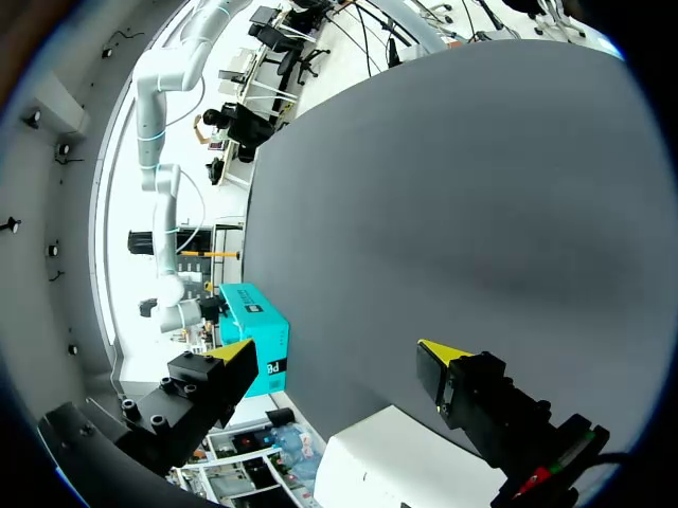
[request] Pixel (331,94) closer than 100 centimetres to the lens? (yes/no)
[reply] no
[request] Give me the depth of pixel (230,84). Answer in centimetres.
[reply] 231 centimetres, roughly.
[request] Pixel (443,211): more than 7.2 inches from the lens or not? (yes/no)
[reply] yes
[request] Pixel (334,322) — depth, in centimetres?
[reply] I'd say 48 centimetres.
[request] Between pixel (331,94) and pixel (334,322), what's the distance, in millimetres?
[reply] Straight line: 2329 millimetres.
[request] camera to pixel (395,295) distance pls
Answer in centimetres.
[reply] Approximately 36 centimetres.
